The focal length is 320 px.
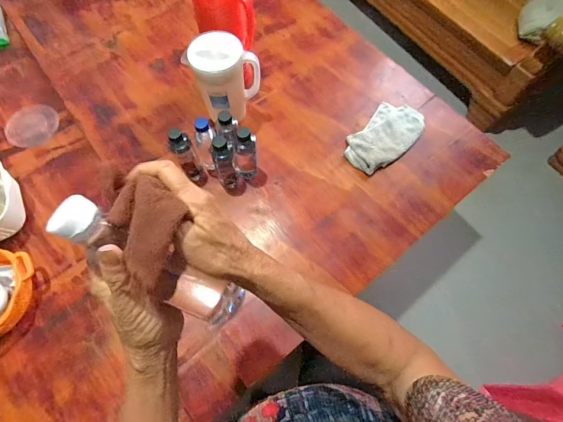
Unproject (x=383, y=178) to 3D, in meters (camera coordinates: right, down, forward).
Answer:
(0.268, -0.087, 0.852)

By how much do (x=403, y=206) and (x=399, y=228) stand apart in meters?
0.061

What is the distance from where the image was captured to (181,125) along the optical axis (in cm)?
91.7

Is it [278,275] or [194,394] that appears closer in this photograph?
[278,275]

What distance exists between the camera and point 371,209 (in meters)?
0.822

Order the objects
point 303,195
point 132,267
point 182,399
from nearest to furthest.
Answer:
point 132,267 < point 182,399 < point 303,195

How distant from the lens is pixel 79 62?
99.9 centimetres

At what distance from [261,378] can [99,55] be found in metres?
1.053

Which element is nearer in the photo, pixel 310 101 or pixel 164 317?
pixel 164 317

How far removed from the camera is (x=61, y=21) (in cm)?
106.7

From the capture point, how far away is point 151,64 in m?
0.977

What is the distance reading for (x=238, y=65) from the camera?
2.403 feet

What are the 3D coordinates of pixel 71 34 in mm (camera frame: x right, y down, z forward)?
(-708, -596, 1046)

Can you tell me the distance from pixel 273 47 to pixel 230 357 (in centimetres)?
90.0

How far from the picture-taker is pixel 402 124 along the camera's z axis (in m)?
0.884

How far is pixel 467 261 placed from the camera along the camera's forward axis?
1.480 metres

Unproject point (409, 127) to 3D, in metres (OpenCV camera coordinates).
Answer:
(0.349, -0.229, 0.879)

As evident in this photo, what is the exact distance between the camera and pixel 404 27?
1.646 m

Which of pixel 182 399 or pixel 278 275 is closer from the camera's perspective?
pixel 278 275

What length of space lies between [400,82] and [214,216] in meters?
0.898

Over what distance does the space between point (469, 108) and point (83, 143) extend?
1.542m

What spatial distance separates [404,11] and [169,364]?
75.39 inches

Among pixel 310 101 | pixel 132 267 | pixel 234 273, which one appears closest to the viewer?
pixel 132 267
